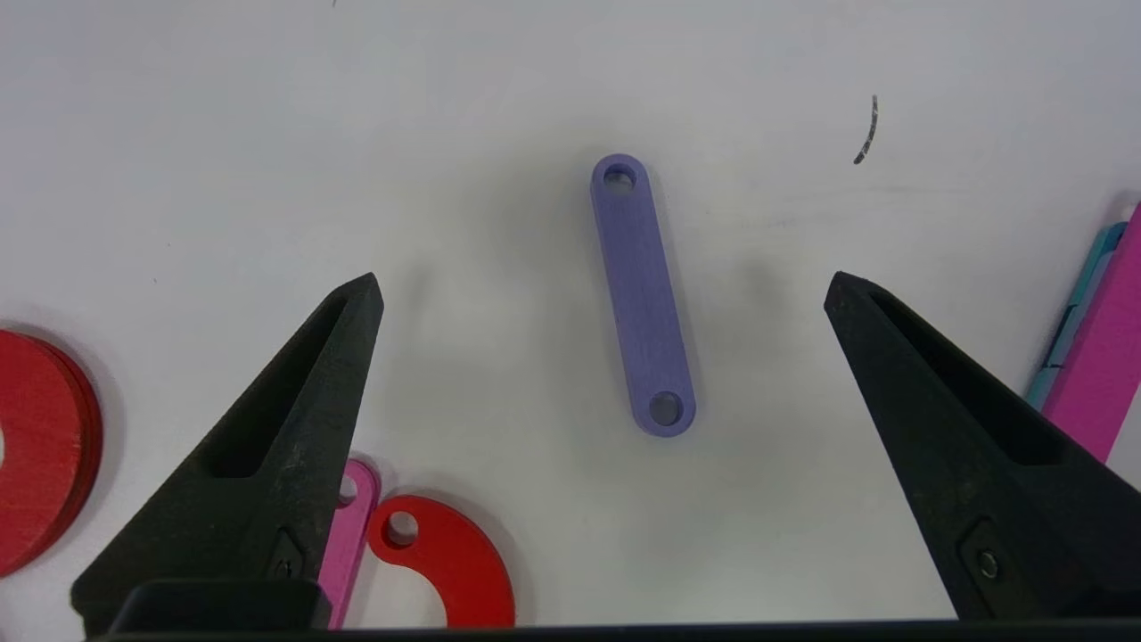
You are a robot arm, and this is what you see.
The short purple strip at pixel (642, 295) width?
Approximately 19 millimeters.
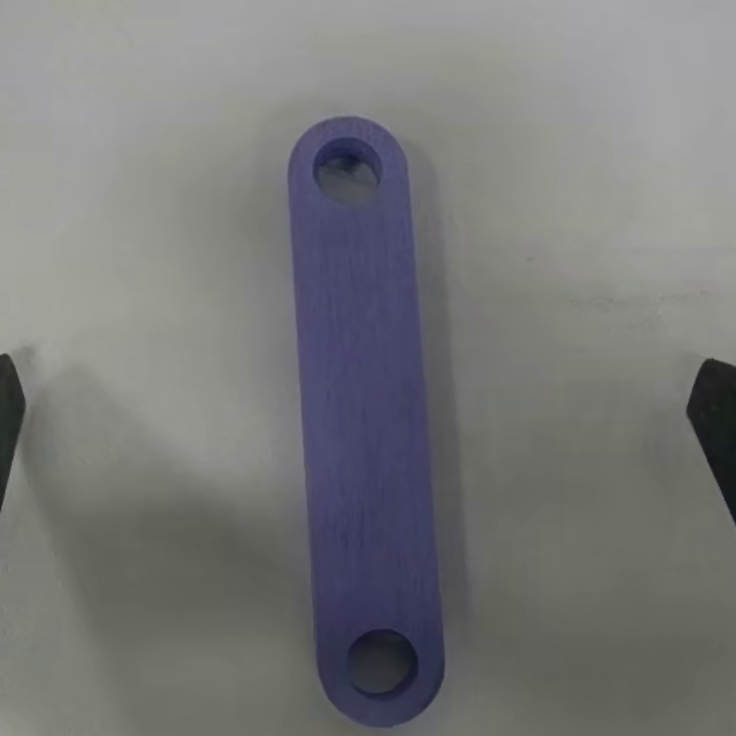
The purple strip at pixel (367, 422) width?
Approximately 18 millimeters.
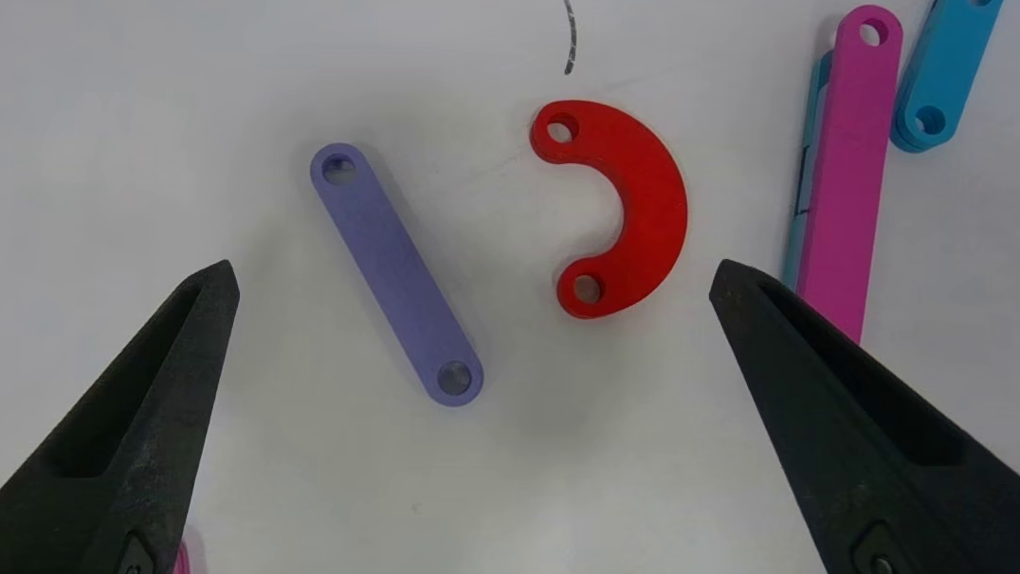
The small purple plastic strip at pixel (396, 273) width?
Approximately 18 millimeters.
